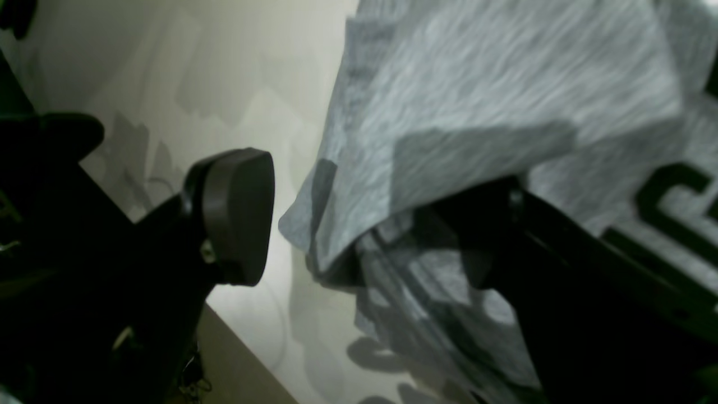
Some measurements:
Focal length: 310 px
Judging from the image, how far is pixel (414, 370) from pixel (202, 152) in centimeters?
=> 25.2 cm
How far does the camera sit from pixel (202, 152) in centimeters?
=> 28.1 cm
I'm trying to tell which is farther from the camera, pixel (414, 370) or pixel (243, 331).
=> Pixel (243, 331)
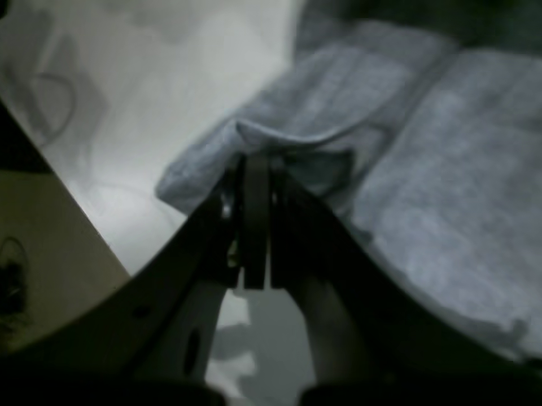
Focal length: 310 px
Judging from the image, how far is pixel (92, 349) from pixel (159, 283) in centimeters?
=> 1.7 cm
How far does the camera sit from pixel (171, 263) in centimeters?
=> 6.8 cm
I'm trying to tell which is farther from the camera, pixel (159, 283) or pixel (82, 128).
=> Pixel (82, 128)
